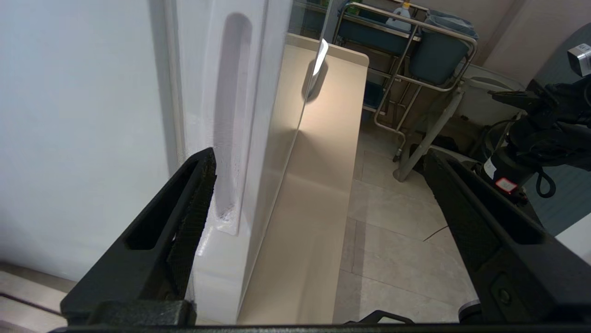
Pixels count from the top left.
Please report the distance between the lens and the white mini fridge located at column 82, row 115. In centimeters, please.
15.2cm.

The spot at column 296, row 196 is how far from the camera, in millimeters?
472mm.

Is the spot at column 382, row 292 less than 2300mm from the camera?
Yes.

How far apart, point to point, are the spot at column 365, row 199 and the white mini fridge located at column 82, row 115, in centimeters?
173.6cm.

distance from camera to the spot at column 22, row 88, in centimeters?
14.6cm.

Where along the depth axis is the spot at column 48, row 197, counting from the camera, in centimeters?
20.8cm.

